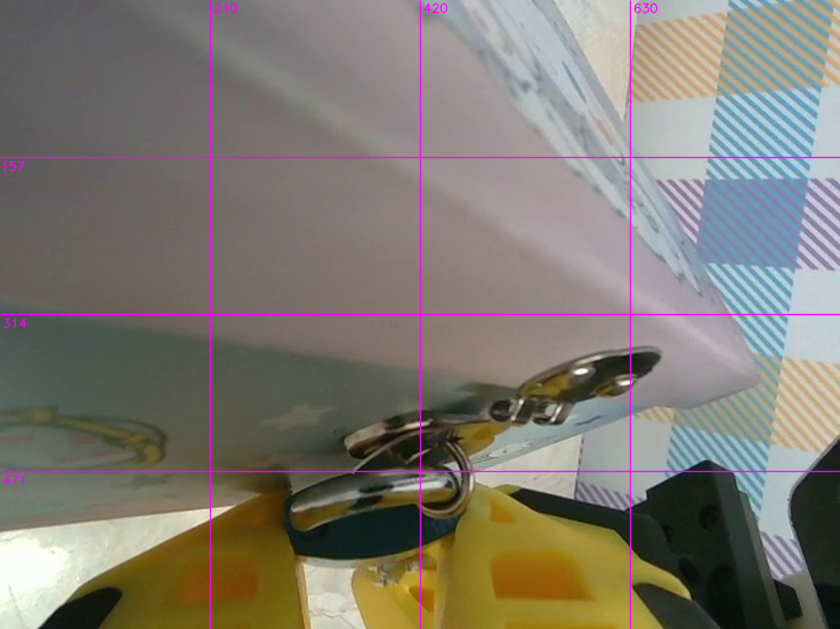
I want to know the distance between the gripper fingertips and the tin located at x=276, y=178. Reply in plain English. Close to 7.2 centimeters.
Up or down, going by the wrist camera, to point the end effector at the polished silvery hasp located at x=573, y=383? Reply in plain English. Go up.
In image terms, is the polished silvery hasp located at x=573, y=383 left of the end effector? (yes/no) no
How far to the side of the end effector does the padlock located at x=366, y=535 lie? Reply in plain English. Close to 0.1 centimeters to the left.
